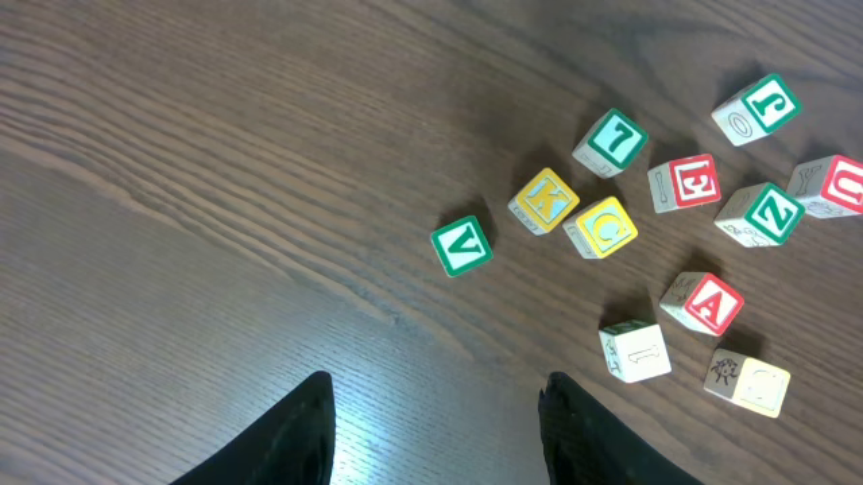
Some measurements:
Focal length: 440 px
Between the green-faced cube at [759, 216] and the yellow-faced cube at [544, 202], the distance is 0.136 m.
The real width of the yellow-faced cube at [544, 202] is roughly 0.034 m.
